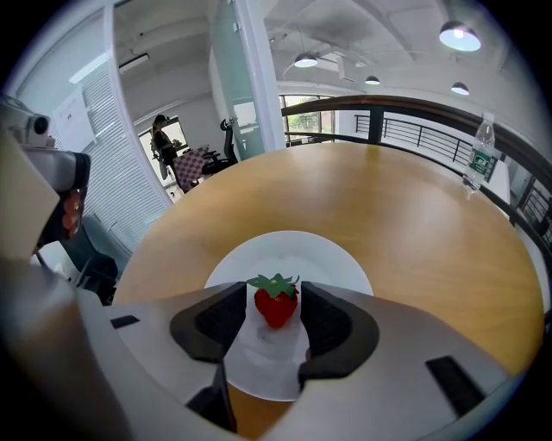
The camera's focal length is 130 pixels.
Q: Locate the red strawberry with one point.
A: (276, 304)
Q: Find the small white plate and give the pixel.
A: (332, 257)
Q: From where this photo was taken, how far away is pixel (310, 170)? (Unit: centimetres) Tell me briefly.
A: From the lens, pixel (310, 170) is about 30.9 cm away.
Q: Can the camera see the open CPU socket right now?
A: No.
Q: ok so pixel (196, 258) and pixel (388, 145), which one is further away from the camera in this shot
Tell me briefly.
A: Looking at pixel (196, 258) and pixel (388, 145), the one further back is pixel (388, 145).
